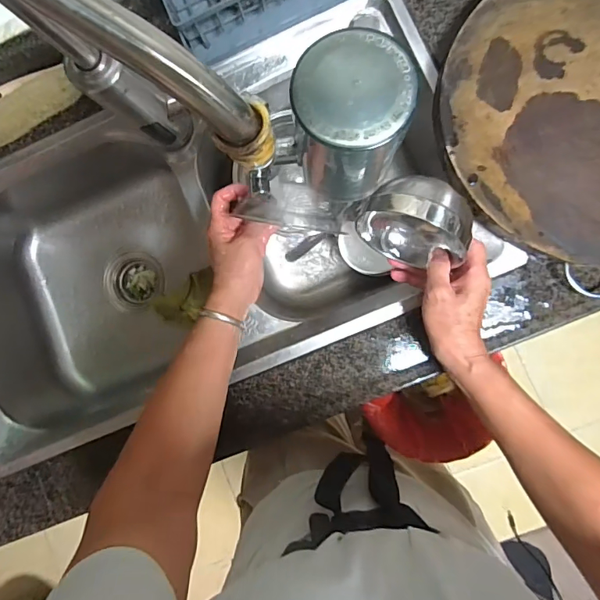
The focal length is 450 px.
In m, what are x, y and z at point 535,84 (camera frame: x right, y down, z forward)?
(0.256, -0.238, 0.483)

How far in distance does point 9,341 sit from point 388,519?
1.905ft

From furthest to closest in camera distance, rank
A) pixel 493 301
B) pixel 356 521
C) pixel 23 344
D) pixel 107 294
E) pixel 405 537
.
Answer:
1. pixel 107 294
2. pixel 23 344
3. pixel 493 301
4. pixel 356 521
5. pixel 405 537

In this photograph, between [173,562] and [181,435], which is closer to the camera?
[173,562]

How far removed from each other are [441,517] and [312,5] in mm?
577

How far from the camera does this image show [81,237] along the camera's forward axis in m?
0.748

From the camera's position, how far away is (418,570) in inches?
13.00

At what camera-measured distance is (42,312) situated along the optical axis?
28.92 inches

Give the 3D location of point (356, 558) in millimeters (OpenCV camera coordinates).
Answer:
(36, 171, 330)

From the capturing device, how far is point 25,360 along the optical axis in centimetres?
67.1

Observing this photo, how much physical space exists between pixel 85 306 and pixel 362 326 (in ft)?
1.611

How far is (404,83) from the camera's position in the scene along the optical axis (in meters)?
0.196

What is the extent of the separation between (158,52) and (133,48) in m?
0.011

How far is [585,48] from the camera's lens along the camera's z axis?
480 mm

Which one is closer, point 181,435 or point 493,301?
point 181,435

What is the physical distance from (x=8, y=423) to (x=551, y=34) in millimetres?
812

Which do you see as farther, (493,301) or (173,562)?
(493,301)

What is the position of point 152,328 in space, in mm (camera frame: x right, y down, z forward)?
(-248, 43, 744)

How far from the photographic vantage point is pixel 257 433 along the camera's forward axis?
0.568m

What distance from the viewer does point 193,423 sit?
44.3cm

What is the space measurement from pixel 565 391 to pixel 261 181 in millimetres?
1330

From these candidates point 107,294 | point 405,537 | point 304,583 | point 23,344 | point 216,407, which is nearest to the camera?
point 304,583

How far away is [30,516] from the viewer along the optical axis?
0.587m
